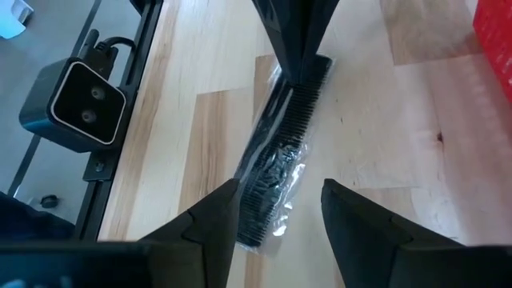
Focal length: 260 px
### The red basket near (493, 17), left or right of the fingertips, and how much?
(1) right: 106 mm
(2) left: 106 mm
1

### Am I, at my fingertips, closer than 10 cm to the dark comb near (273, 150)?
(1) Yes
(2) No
1

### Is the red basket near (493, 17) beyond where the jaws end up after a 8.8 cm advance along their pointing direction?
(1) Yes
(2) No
2

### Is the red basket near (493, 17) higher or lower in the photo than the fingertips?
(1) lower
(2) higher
2

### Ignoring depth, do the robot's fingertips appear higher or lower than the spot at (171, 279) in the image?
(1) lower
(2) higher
2

